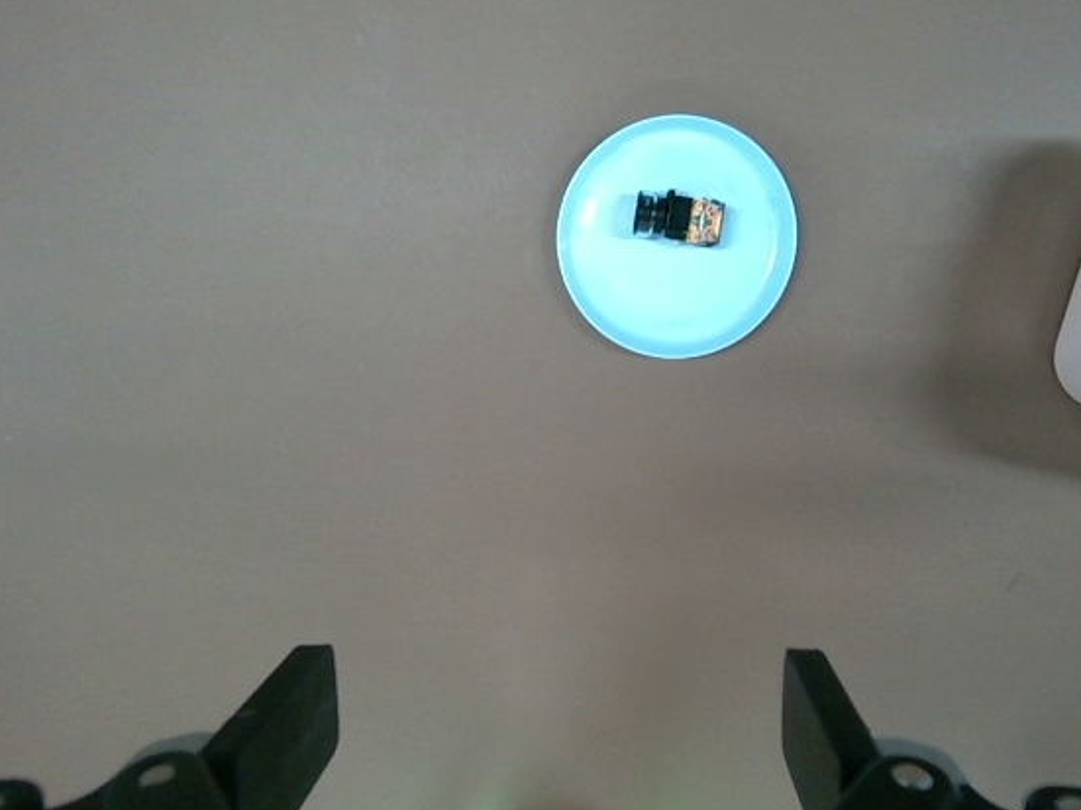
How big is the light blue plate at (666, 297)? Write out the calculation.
Actual size ≈ 18.5 cm
Opposite edges: (676, 116), (676, 357)
Size in pixels = 357 − 116 = 241 px
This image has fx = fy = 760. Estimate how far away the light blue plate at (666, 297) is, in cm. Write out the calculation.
Distance from the camera = focal length × actual size ÷ size in pixels = 760 × 18.5 ÷ 241 = 58.3 cm
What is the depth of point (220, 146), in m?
0.610
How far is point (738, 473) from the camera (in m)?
0.643
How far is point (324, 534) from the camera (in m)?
0.669
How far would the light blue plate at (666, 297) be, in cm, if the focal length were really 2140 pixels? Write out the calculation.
Distance from the camera = focal length × actual size ÷ size in pixels = 2140 × 18.5 ÷ 241 = 164.3 cm
